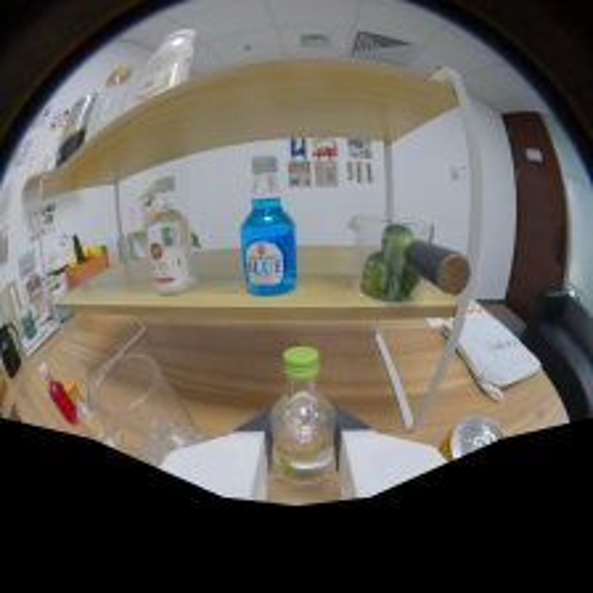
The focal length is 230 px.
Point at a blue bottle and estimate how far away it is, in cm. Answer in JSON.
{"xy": [268, 236], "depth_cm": 14.6}
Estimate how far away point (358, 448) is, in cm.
7.5
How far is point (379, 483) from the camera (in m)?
0.051
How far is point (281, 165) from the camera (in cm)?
169.2
